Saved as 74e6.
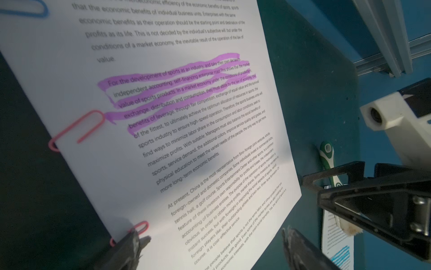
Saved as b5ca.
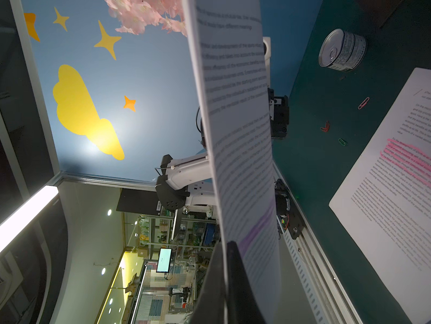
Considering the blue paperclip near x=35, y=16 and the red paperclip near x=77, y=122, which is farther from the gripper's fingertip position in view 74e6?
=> blue paperclip
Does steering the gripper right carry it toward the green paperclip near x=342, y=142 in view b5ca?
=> Yes.
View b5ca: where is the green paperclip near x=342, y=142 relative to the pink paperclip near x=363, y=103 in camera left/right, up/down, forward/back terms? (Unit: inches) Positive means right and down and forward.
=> [-0.7, 2.9, 1.7]
